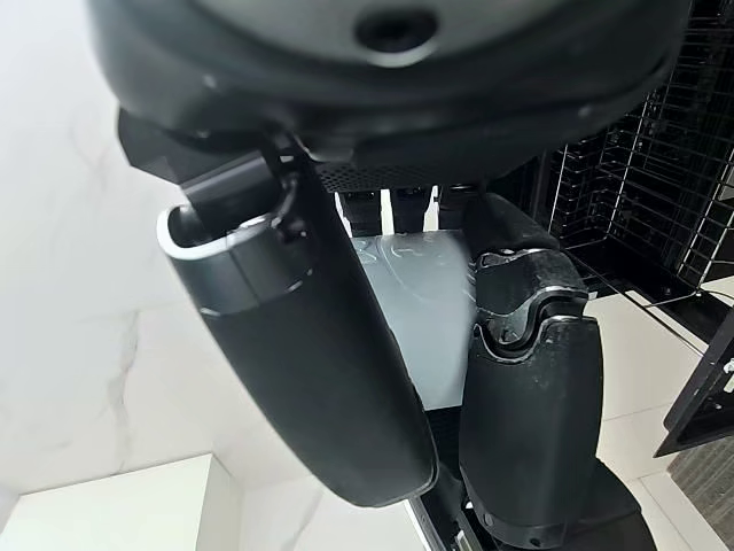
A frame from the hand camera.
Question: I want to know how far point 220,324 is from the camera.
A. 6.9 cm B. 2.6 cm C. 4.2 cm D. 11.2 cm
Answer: A

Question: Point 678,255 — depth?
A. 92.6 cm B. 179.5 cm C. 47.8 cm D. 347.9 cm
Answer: C

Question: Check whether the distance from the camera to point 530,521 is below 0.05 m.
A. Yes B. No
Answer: B

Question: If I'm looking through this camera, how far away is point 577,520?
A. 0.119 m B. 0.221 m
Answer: A

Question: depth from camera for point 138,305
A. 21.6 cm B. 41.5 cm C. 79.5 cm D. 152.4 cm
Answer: C

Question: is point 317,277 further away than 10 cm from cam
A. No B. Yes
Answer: A

